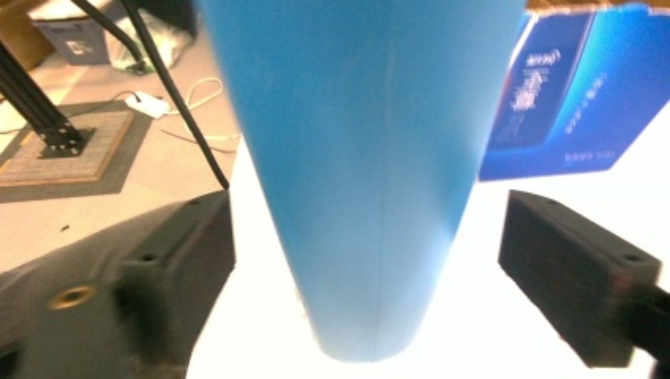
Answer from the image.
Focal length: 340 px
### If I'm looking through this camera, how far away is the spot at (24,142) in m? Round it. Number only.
1.4

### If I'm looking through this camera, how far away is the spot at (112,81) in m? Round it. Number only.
1.7

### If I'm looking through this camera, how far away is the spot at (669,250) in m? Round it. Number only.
0.3

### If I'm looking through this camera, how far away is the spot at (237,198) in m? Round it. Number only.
0.3

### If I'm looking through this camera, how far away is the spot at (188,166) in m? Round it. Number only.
1.3

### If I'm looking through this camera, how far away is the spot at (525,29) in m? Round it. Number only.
0.2

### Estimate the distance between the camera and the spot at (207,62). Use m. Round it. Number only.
1.9

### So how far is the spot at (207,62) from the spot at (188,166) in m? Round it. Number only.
0.8

